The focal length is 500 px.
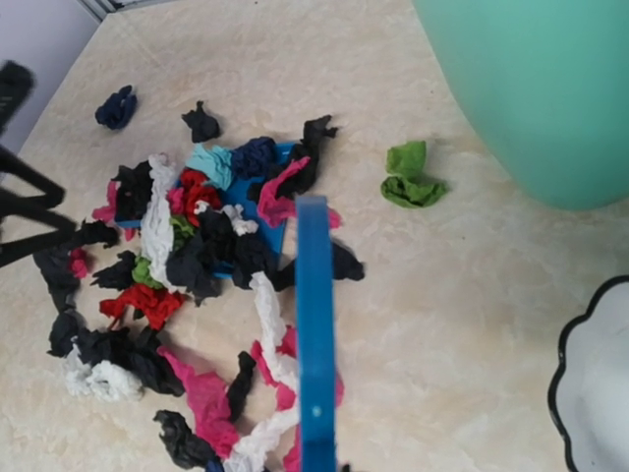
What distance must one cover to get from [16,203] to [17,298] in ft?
0.907

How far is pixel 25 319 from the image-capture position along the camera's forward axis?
51.2 cm

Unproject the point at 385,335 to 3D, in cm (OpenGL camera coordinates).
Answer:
(5.1, -6.7, -33.2)

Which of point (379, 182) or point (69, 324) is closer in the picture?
point (379, 182)

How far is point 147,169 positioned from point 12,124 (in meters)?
0.415

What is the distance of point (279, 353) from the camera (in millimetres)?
340

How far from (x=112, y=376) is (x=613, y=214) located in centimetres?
38.6

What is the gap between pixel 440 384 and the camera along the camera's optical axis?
302 millimetres

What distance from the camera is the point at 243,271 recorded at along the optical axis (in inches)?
14.95

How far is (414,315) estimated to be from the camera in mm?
330

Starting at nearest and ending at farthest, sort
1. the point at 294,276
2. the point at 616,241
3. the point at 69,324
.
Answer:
the point at 616,241 < the point at 294,276 < the point at 69,324

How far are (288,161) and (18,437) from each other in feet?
1.251

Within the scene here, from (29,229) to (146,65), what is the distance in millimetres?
261

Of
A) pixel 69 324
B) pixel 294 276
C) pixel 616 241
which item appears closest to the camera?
pixel 616 241

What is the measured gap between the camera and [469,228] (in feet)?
1.113

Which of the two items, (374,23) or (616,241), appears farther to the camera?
(374,23)

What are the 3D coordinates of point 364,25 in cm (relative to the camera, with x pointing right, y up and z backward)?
(5.4, 21.1, -47.7)

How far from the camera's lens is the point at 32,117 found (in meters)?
0.745

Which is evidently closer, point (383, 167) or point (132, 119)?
point (383, 167)

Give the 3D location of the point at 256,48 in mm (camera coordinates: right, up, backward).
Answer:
(-59, 208, -535)

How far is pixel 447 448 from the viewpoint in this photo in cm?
28.3

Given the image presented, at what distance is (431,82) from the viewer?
0.409m

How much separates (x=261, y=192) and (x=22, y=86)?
0.188 m
